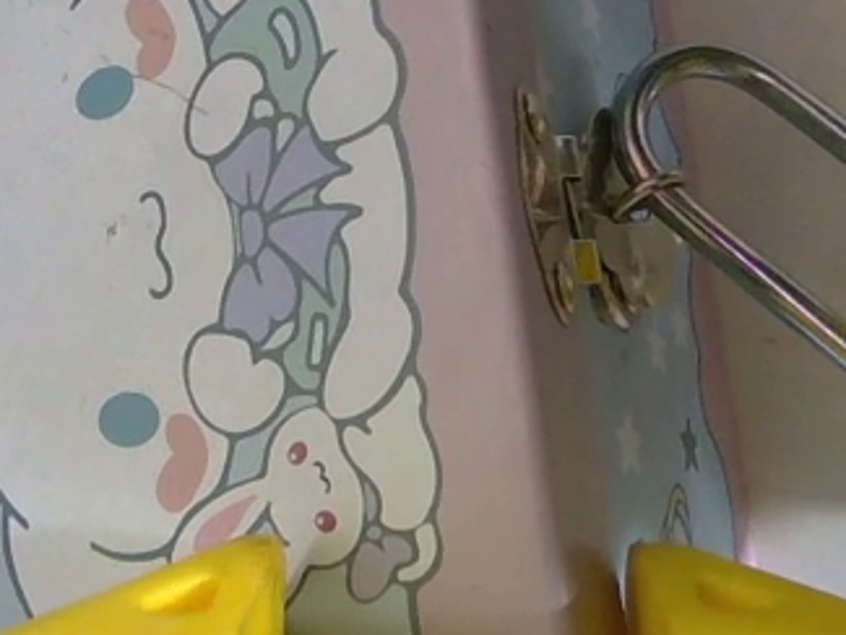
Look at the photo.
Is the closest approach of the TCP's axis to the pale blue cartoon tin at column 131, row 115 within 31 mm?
No.
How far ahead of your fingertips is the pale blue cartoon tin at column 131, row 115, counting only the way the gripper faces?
Roughly 1.1 in.
